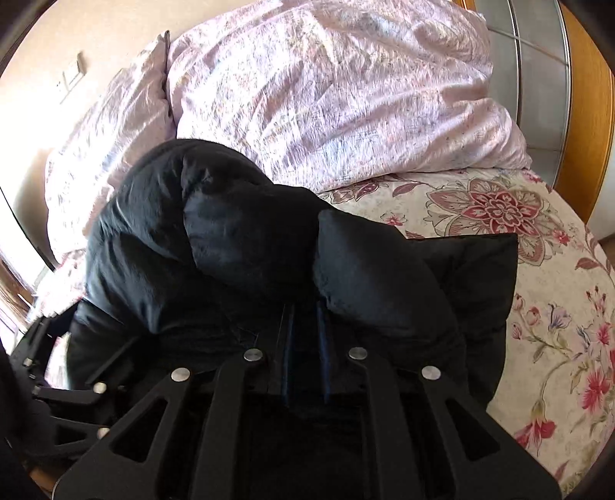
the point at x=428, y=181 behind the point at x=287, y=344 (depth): 17.9 cm
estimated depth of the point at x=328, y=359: 7.3 cm
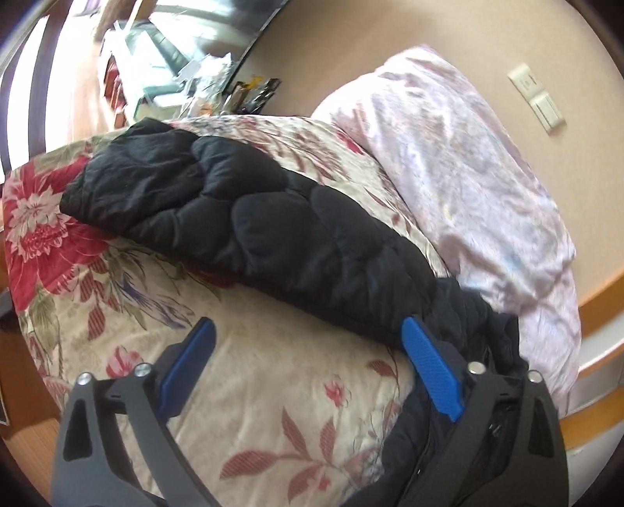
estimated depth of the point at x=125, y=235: 9.5 cm
